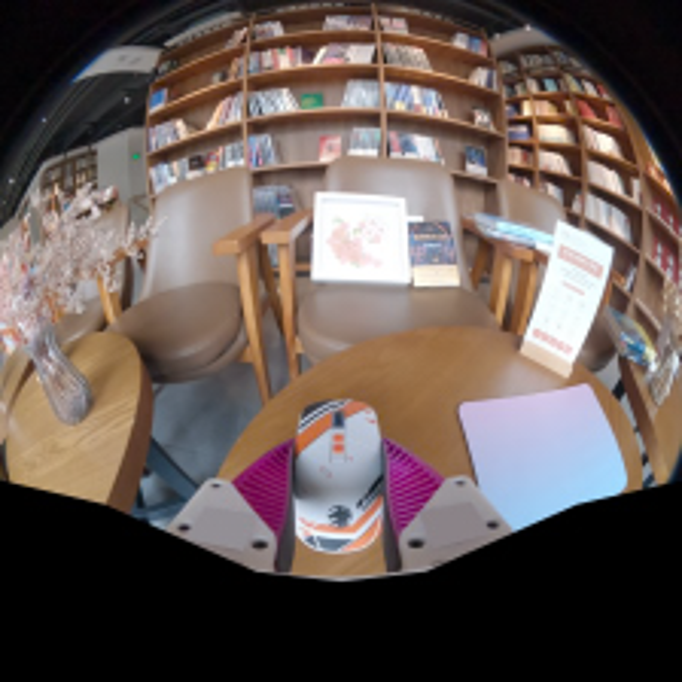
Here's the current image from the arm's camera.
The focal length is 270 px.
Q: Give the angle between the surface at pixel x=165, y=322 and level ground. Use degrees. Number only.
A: 2
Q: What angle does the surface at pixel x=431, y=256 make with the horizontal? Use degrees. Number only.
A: 52
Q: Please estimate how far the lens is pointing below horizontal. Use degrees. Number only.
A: 37
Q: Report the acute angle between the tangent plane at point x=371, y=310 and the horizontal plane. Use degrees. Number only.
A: 2
